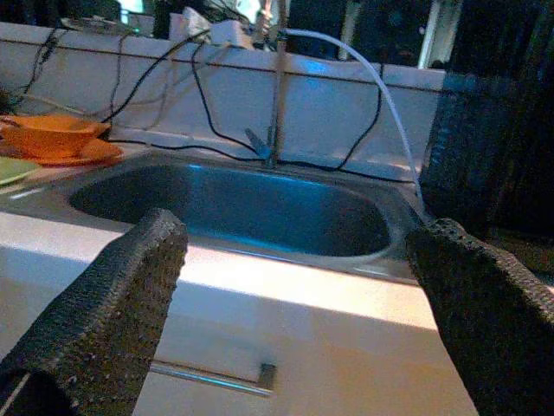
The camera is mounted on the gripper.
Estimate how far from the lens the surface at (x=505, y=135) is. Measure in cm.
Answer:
Roughly 34.5 centimetres from the viewpoint.
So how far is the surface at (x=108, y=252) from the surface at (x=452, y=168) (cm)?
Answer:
Somewhere around 48.6 centimetres.
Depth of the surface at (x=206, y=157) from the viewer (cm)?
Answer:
Roughly 76.1 centimetres from the viewpoint.
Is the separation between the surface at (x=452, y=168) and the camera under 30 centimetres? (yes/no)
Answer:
No.
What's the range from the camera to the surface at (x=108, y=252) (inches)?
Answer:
I'd say 2.9 inches.
